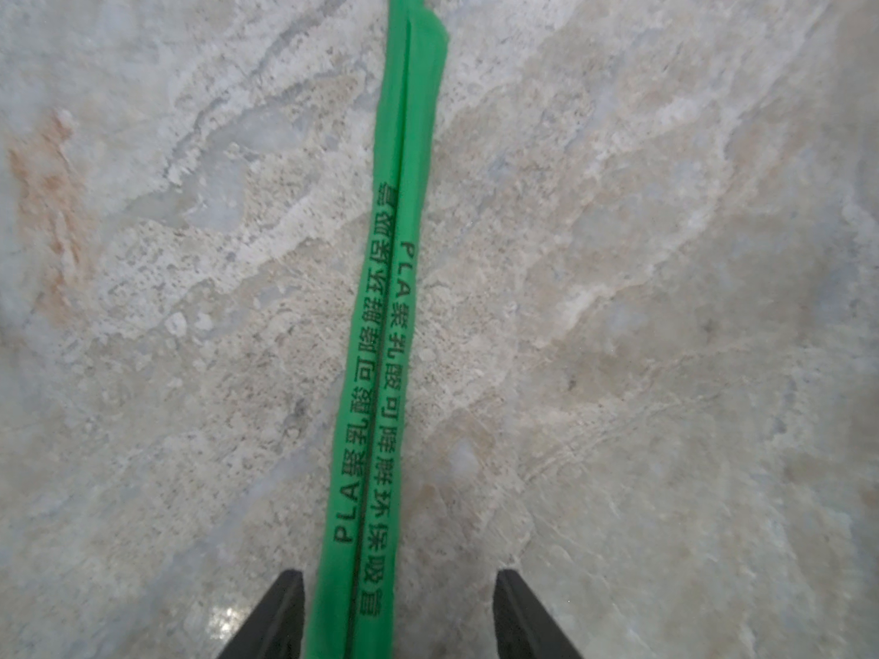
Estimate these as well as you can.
What is the fingertip distance to the lone green straw near x=383, y=368?
a: 3 cm
b: 5 cm
c: 2 cm
d: 7 cm
Answer:
b
